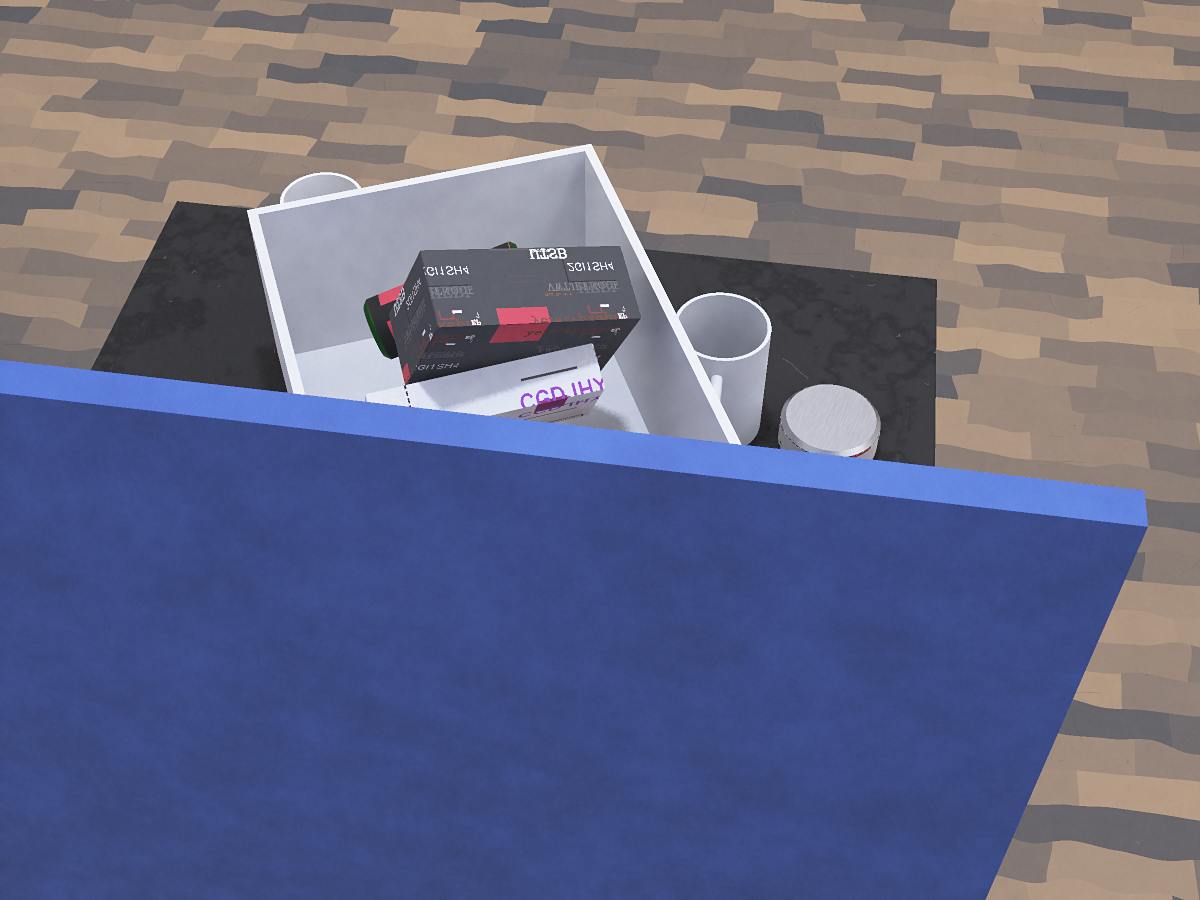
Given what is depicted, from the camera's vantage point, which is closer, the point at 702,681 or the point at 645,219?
the point at 702,681

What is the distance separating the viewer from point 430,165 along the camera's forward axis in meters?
2.626

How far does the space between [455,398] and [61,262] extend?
1503 millimetres

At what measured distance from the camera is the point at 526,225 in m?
1.384

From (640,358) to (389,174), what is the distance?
140.2 cm

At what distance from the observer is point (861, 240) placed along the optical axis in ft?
8.215

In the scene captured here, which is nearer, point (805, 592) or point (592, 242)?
point (805, 592)

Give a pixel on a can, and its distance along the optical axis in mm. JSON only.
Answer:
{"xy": [829, 422], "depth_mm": 1317}

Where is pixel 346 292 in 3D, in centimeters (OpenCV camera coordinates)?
(-22.5, -14.0, 137.7)

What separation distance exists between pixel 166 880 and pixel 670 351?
539 millimetres

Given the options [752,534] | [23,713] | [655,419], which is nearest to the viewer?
[752,534]

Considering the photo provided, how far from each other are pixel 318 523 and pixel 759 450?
21.6 cm

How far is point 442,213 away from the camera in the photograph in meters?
1.345

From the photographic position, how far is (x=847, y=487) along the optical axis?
0.668 m

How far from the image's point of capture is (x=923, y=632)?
0.734 metres

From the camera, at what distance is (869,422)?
1.317 m

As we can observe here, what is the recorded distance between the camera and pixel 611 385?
1.388m

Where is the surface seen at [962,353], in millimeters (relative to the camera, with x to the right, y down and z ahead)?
(547, -146, 2336)
